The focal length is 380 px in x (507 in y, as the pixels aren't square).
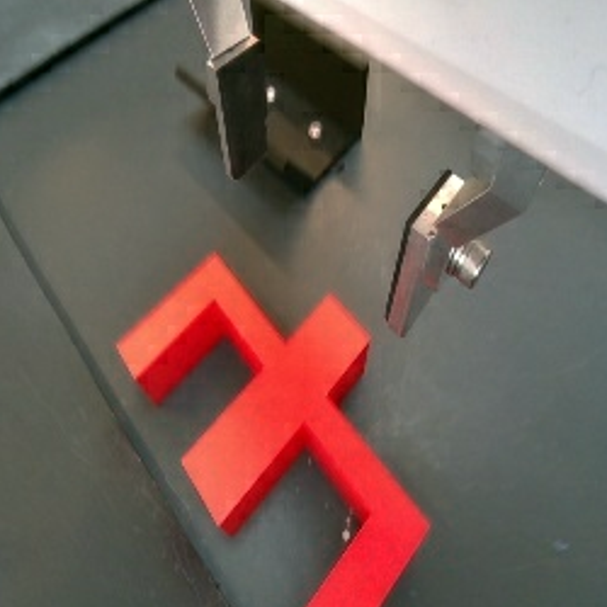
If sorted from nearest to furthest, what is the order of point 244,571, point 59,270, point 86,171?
point 244,571
point 59,270
point 86,171

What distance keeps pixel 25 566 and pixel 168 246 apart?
0.525ft

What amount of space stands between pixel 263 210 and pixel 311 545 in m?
0.17

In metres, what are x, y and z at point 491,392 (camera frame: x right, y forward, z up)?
(0.108, 0.218, -0.038)

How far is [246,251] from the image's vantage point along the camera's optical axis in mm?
264

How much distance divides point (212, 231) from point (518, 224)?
0.707ft

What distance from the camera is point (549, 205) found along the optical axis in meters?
0.27

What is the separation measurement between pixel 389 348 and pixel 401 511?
8.1cm

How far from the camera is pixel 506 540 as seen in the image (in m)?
0.19

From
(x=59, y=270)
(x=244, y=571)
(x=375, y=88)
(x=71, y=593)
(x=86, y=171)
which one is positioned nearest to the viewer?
(x=71, y=593)

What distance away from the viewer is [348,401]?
21.8cm

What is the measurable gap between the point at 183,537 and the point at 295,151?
0.696ft

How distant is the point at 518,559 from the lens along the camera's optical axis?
0.18 m

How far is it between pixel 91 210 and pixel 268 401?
0.20m

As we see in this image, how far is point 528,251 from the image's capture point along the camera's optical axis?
0.839 feet

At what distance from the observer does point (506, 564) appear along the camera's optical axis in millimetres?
183

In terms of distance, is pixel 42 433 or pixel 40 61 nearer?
pixel 42 433

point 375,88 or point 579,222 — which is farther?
point 375,88

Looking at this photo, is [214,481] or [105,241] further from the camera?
[105,241]

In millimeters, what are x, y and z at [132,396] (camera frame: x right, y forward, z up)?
(-102, 224, -42)

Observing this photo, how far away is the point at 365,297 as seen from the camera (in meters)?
0.25

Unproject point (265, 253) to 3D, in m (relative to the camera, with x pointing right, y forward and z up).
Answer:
(-0.026, 0.262, 0.026)

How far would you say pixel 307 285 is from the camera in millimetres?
251
